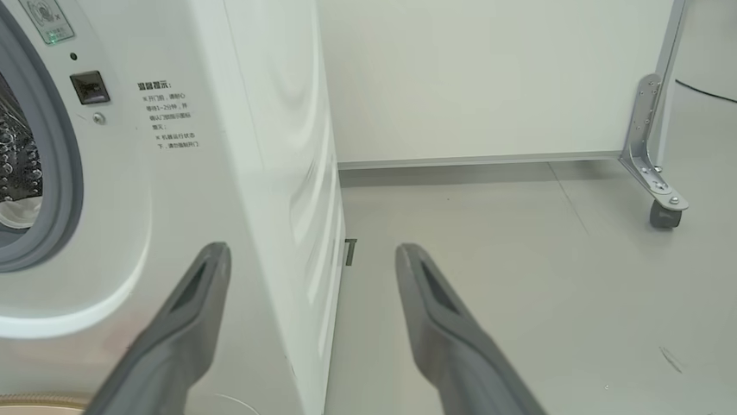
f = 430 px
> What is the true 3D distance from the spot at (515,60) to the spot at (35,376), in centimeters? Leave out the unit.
97.3
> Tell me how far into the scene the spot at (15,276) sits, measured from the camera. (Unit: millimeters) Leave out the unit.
377
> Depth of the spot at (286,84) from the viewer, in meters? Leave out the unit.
0.453
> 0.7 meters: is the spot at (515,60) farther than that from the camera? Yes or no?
Yes
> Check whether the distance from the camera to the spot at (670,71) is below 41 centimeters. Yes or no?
No
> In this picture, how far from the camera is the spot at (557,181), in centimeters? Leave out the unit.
109.1
